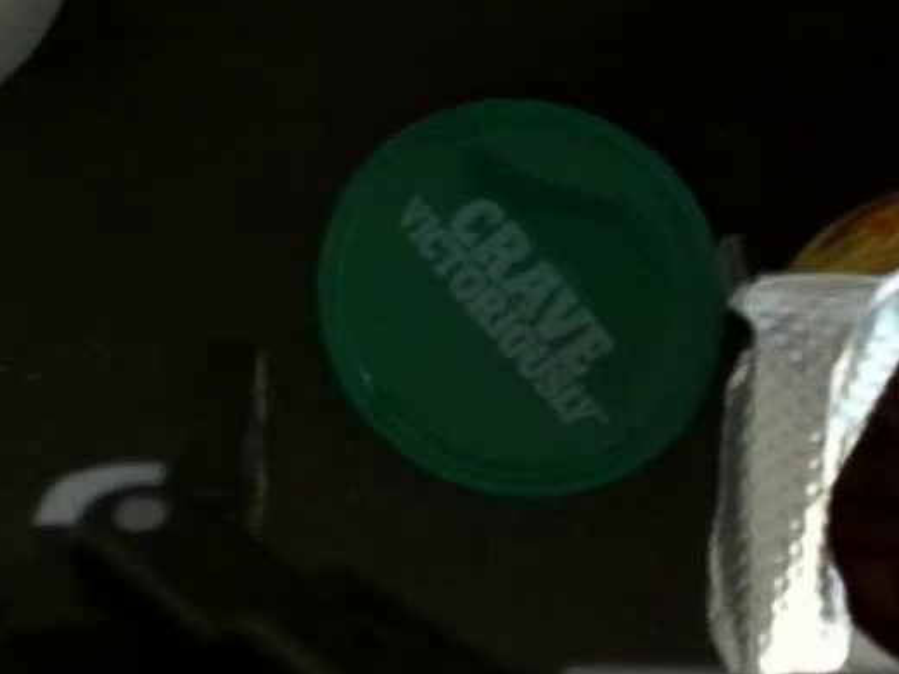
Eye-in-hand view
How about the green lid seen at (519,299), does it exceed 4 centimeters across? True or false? true
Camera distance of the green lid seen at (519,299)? 27.2 centimeters
